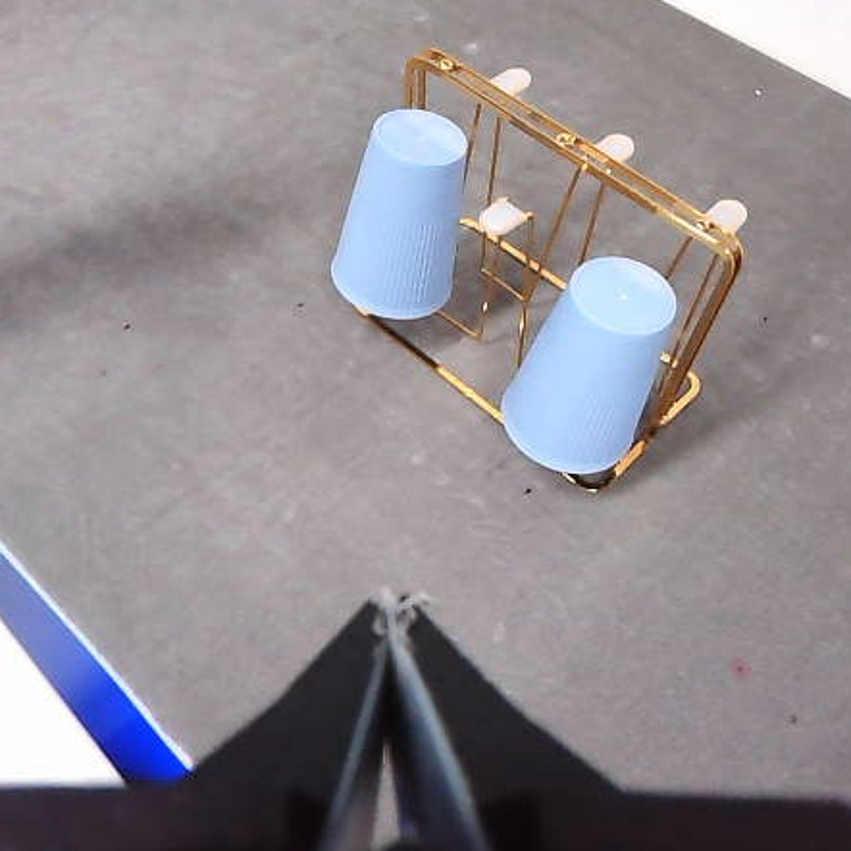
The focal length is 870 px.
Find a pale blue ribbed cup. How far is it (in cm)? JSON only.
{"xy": [393, 262], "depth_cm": 51.5}
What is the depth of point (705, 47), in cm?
80.3
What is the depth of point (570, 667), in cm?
48.8
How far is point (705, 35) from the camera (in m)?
0.81
